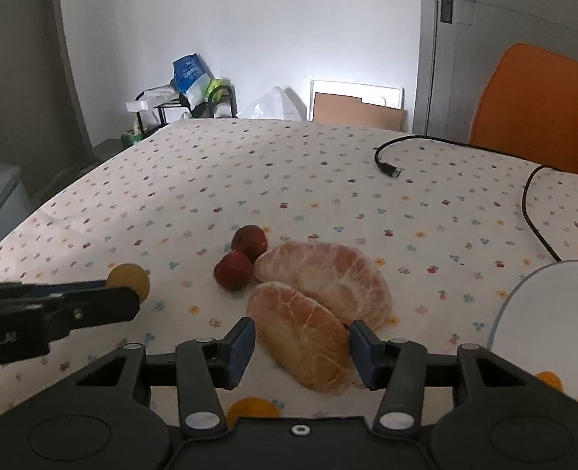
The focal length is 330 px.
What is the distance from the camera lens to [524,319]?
0.134 metres

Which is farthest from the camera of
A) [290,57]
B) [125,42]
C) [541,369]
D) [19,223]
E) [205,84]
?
[125,42]

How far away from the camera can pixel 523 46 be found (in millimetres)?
405

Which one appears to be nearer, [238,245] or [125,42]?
[238,245]

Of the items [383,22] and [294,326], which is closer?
[294,326]

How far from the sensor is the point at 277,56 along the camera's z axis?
5.092ft

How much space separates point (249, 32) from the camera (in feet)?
4.990

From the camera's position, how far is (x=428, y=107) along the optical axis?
1386 mm

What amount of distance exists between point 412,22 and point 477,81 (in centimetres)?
39.2

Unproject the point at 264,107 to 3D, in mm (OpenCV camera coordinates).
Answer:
(-120, -613, 1505)

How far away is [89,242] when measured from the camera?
0.849 ft

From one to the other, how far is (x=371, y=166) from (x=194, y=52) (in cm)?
183.6

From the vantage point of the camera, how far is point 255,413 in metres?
0.125

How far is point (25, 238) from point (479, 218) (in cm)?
45.0

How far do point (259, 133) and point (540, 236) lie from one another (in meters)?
0.345

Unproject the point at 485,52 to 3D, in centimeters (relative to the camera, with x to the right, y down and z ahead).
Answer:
(85.1, -81.6, 110.6)

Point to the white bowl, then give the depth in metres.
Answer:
[567,309], 0.141 metres

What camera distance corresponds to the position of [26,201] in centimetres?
116.3
